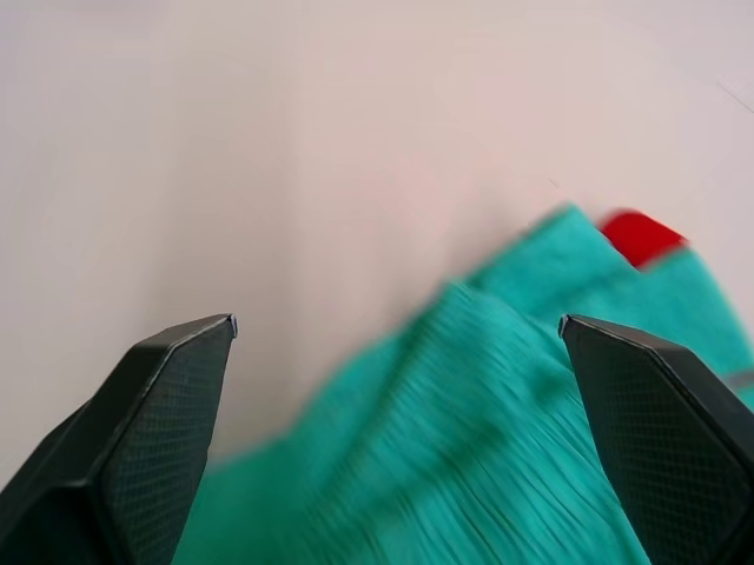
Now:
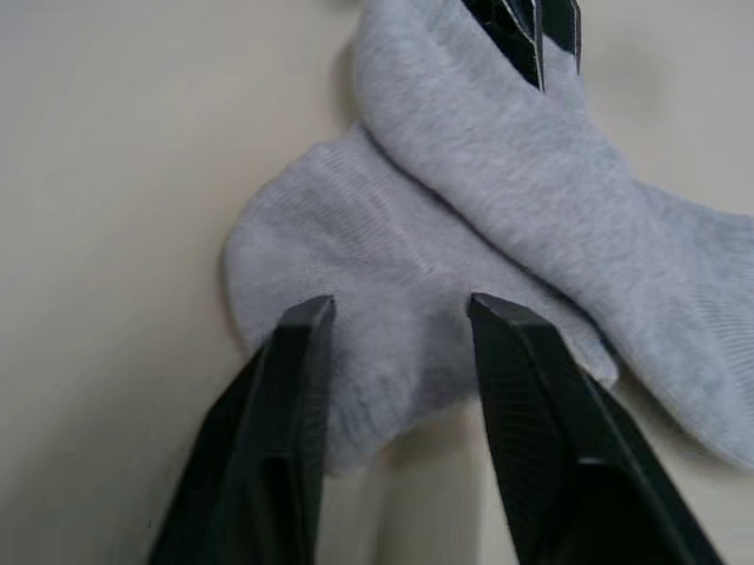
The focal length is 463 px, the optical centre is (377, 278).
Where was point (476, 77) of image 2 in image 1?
out of view
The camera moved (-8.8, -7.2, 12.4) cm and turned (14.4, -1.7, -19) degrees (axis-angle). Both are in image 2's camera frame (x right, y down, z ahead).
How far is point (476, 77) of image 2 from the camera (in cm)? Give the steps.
In image 1: out of view, so can't triangulate
Estimated depth ≈ 13.3 cm
